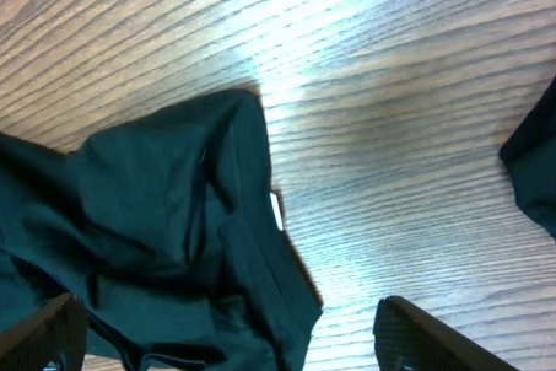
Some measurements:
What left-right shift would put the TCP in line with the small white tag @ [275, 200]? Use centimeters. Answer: Right by 3.0 cm.
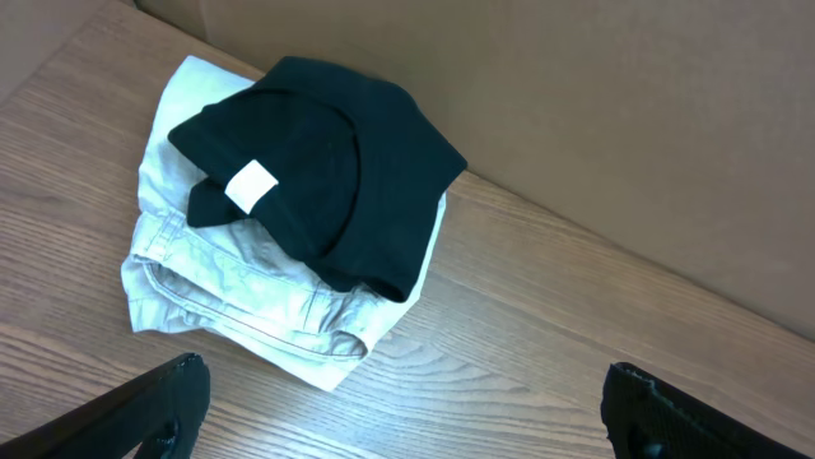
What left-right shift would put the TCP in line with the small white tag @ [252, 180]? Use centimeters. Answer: Left by 11.8 cm.
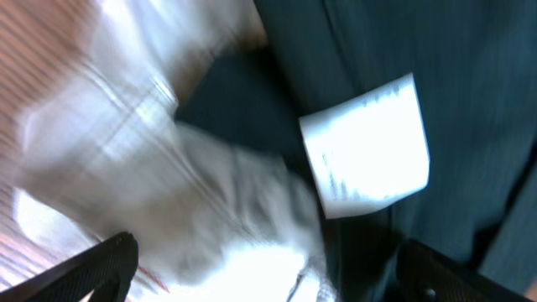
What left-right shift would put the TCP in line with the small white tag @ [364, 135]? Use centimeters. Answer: Right by 2.8 cm.
